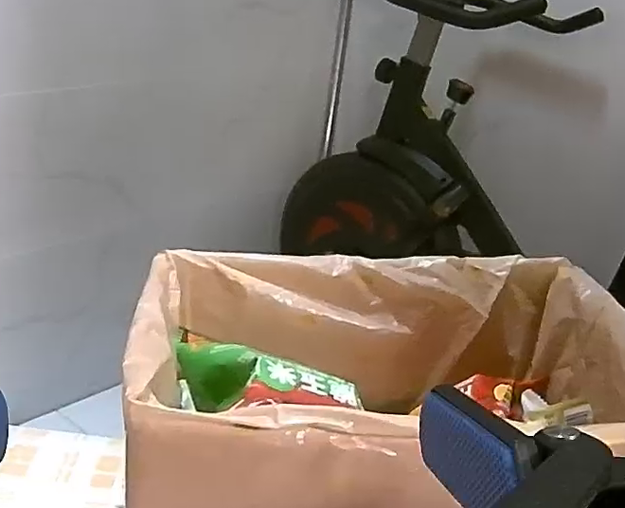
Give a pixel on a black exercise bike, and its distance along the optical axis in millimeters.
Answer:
(418, 129), 1410 millimeters

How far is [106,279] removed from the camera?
1.409m

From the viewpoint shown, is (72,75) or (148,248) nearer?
(72,75)

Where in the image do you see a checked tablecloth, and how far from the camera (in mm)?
(57, 495), 518 mm

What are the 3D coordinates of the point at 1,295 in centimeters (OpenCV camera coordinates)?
(-57.1, 8.0, 121.6)

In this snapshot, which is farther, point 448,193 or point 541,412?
point 448,193

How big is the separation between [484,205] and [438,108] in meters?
0.231

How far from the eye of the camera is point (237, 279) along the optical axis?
0.465m

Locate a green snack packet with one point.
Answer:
(284,386)

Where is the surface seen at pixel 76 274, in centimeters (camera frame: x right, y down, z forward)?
(-46.6, 4.2, 134.7)

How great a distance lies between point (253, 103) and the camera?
5.229 ft

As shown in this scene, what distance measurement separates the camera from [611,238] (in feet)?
4.735

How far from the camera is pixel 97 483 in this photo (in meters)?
0.540

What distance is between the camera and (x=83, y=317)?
54.74 inches

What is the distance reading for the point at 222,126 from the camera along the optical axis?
154.2 cm

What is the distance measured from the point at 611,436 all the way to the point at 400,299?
204 millimetres

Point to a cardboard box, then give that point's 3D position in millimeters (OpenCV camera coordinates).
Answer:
[227, 495], at (-35, 106, 298)

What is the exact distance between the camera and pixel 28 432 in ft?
1.928

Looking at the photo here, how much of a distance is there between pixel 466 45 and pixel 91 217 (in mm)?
931

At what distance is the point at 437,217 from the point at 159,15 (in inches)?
26.93
